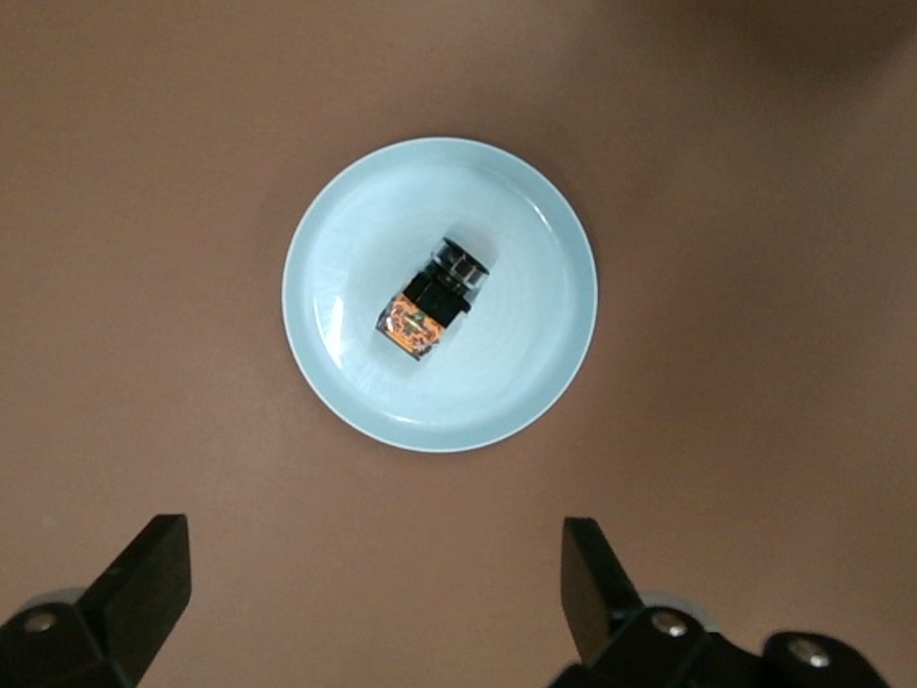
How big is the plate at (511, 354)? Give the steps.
Actual span ≈ 18.7 cm
Opposite edges: (329, 406), (551, 183)
Span in pixels = sqrt((551 - 329)^2 + (406 - 183)^2) = 315 px
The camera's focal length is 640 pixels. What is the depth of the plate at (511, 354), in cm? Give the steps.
Distance from the camera = focal length * actual span / span in pixels = 640 * 18.7 / 315 = 38.0 cm
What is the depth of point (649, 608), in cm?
11.1
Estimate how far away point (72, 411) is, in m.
0.40
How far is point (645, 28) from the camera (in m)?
0.38
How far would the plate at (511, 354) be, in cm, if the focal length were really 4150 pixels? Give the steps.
Distance from the camera = focal length * actual span / span in pixels = 4150 * 18.7 / 315 = 246.4 cm
